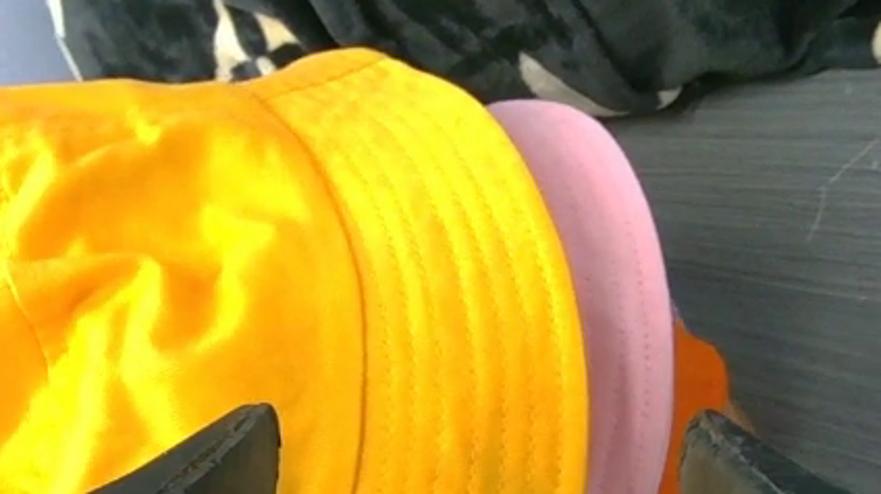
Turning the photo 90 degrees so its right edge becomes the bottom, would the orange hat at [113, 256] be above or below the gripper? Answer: above
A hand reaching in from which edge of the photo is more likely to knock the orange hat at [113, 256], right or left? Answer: left
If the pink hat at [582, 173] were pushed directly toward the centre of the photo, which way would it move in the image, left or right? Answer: left
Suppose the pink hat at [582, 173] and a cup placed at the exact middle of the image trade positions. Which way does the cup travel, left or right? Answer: right
